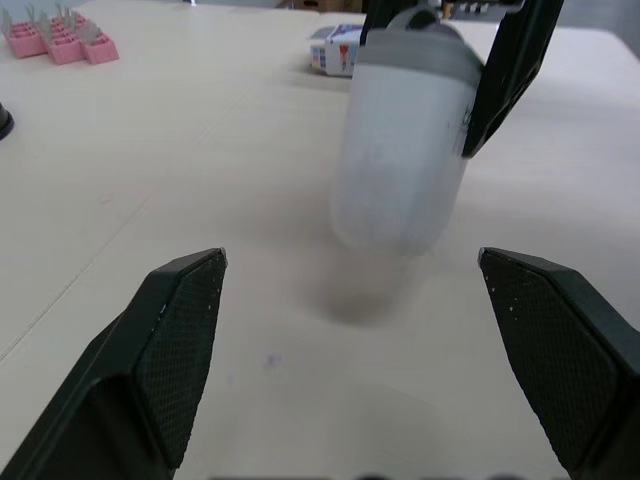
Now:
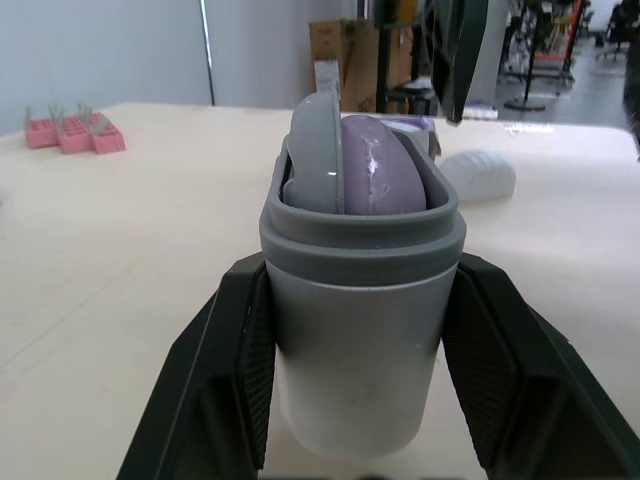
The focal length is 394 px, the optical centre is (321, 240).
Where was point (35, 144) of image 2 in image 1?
[22, 54]
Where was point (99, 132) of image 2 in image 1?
[90, 41]
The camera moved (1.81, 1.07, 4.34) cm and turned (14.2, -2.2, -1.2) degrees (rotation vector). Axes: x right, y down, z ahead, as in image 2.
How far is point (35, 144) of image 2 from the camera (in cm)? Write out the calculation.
Match in image 1: (22, 54)
Lens distortion: small
With the camera's turn undone = (22, 54) rotated by (-14.2, 2.2, 1.2) degrees = (70, 161)
Parallax in x = 70 - 35 = 35 px
Pixels from centre = 70 - 321 = -251 px
Depth = (focal length * move right - pixels from centre * move ahead) / parallax = (394 * 1.81 - (-251) * 4.34) / 35 = (713.14 - (-1089.34)) / 35 = 1802.48 / 35 = 51.5 cm
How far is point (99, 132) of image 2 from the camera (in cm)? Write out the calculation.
Match in image 1: (90, 41)
Lens distortion: small
With the camera's turn undone = (90, 41) rotated by (-14.2, 2.2, 1.2) degrees = (131, 151)
Parallax in x = 131 - 99 = 32 px
Pixels from centre = 131 - 321 = -190 px
Depth = (focal length * move right - pixels from centre * move ahead) / parallax = (394 * 1.81 - (-190) * 4.34) / 32 = (713.14 - (-824.6)) / 32 = 1537.74 / 32 = 48.1 cm
